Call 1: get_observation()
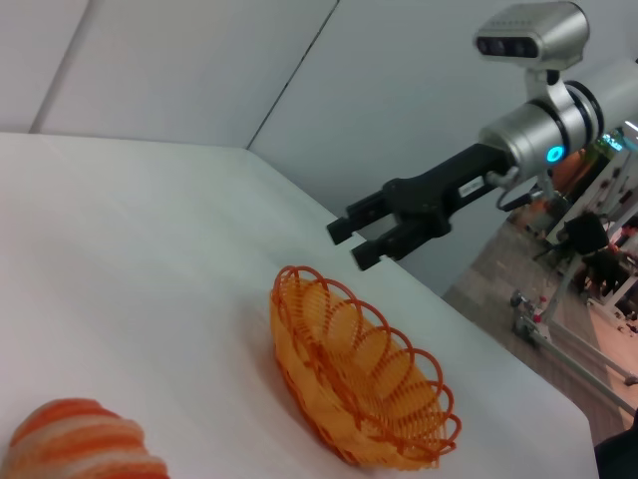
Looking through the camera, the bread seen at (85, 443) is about 22.0 cm away.
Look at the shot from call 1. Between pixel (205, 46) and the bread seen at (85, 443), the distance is 51.5 cm.
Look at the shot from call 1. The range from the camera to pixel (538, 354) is 343.8 cm.
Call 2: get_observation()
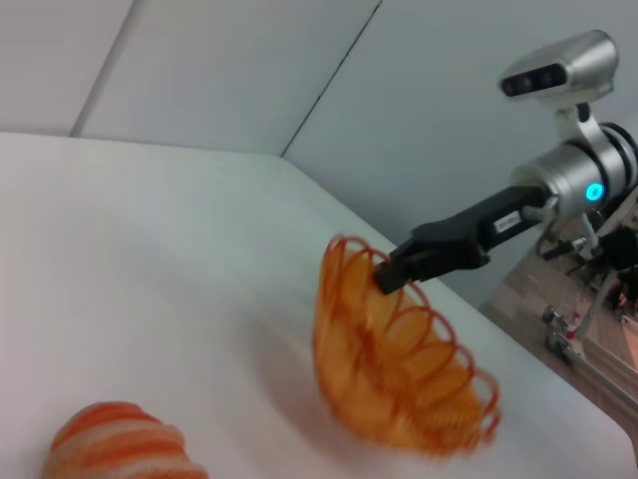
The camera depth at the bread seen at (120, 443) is 21.5 cm.
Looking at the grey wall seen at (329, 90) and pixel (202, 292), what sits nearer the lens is pixel (202, 292).
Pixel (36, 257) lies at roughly 36.6 cm from the camera.
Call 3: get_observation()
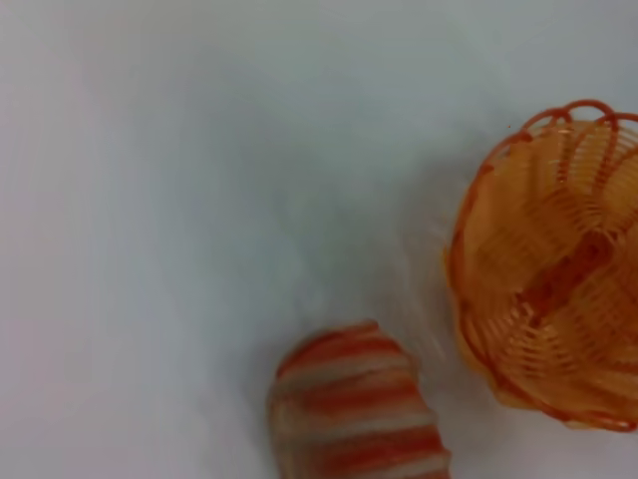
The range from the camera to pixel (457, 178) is 33.9 cm.
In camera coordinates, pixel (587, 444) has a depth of 29.5 cm.
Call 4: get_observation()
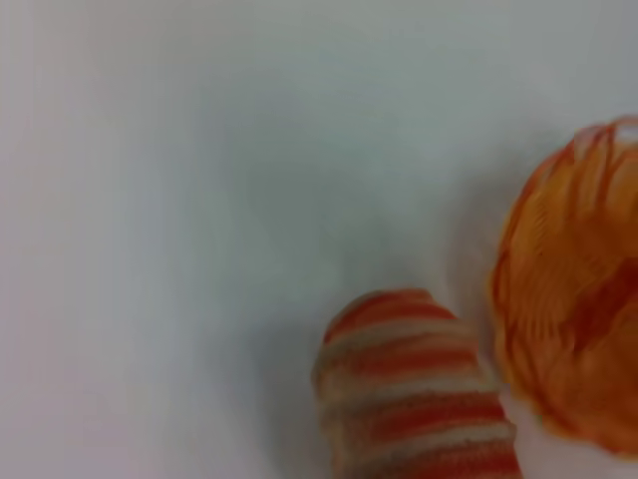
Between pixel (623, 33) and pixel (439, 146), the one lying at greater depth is pixel (623, 33).
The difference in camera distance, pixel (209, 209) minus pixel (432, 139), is -6.9 cm.
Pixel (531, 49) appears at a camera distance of 41.6 cm.
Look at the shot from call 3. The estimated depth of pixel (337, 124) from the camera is 32.5 cm.
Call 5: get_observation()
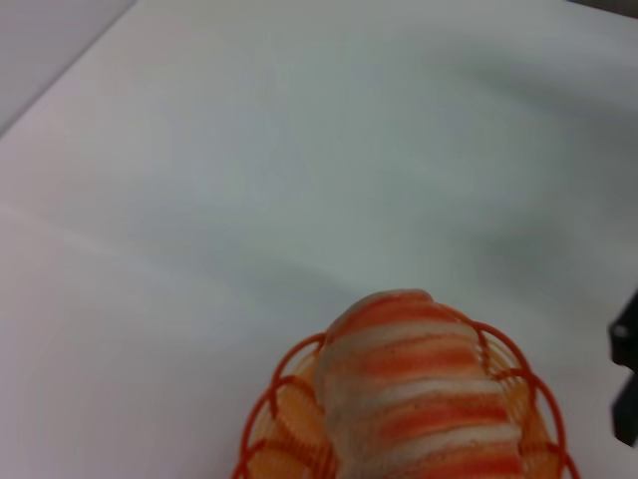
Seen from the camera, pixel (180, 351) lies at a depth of 32.1 cm.
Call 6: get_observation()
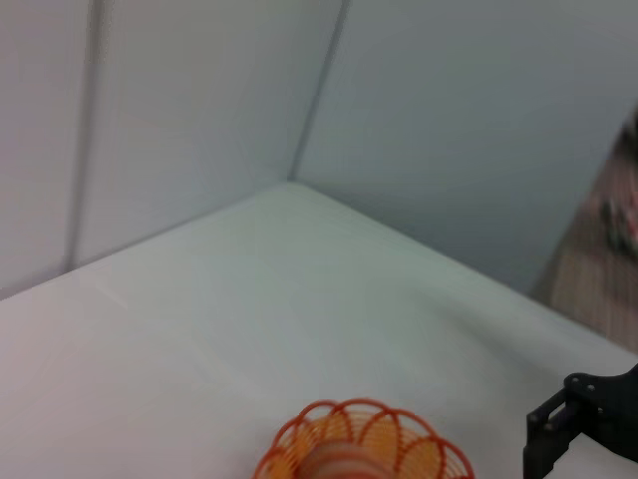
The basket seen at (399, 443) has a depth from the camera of 44.0 cm.
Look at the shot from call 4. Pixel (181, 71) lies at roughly 30.8 cm from the camera.
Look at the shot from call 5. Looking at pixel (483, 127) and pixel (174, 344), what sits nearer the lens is pixel (174, 344).
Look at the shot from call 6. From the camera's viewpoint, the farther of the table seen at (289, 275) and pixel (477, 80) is pixel (477, 80).
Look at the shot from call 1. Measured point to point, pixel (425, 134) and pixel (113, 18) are 46.8 cm apart.
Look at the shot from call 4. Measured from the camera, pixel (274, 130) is 31.3 cm away.
